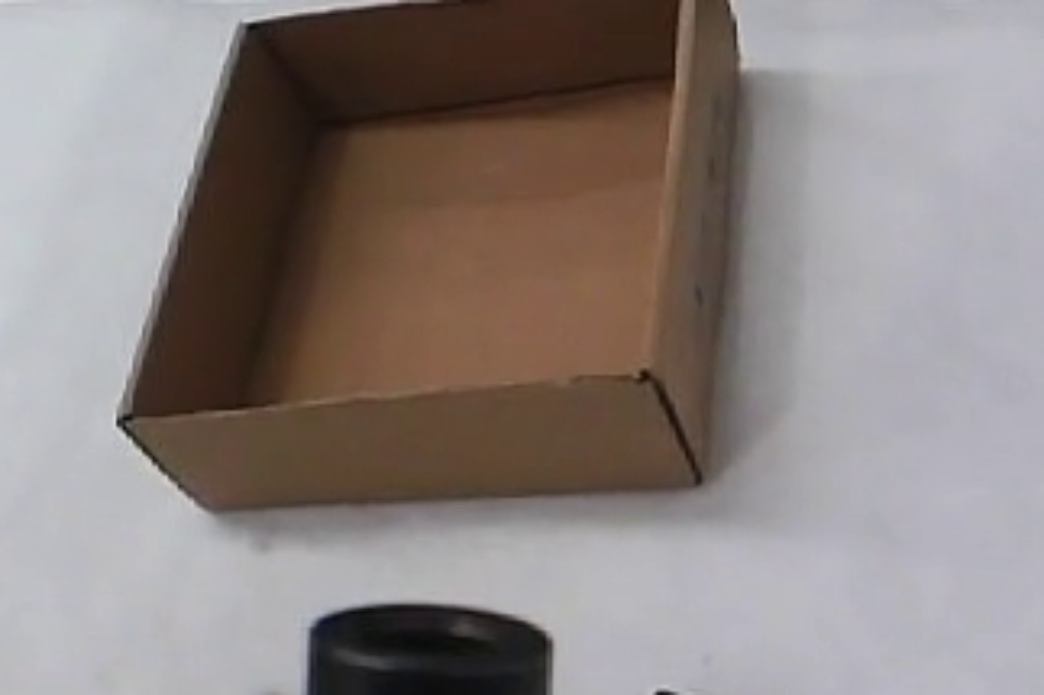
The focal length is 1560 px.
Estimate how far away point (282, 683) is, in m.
0.410
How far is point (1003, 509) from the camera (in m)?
0.363
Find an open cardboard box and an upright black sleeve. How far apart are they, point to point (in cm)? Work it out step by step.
Open cardboard box: at (463, 431), depth ≈ 38.9 cm
Upright black sleeve: at (428, 677), depth ≈ 10.4 cm
Difference across the image ≈ 1.6 cm
Depth difference = 38.9 - 10.4 = 28.5 cm
Distance = √(difference across the image² + depth difference²) = √(1.6² + 28.5²) = 28.5 cm
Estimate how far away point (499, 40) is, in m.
0.471
